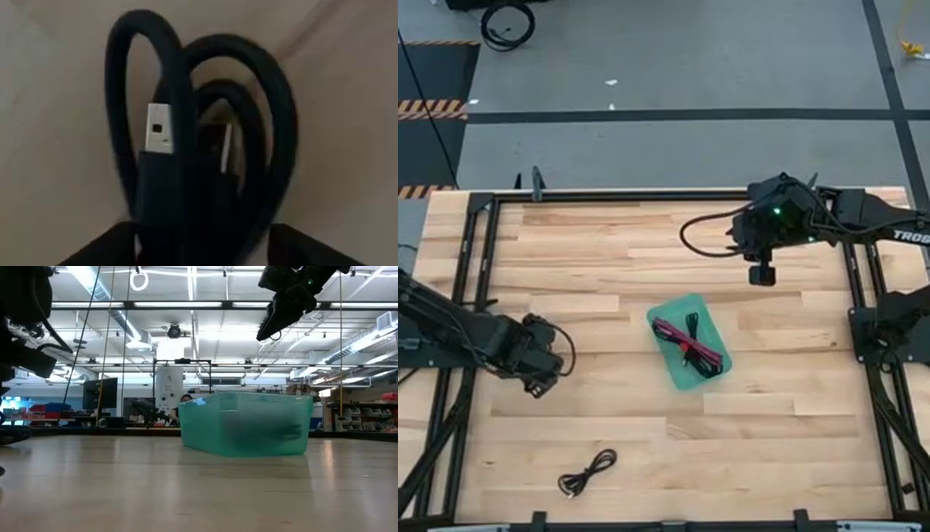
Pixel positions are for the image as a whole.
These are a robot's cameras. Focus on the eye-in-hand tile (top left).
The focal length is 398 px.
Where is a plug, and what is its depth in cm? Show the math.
Pixel: (161, 134)
Opposite edges: (161, 103), (161, 225)
Span in pixels = 225 - 103 = 122 px
True span ≈ 2.9 cm
Depth = focal length × true span / span in pixels = 398 × 2.9 / 122 = 9.5 cm
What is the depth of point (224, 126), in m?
0.10
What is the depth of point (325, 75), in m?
0.11
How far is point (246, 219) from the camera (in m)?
0.10
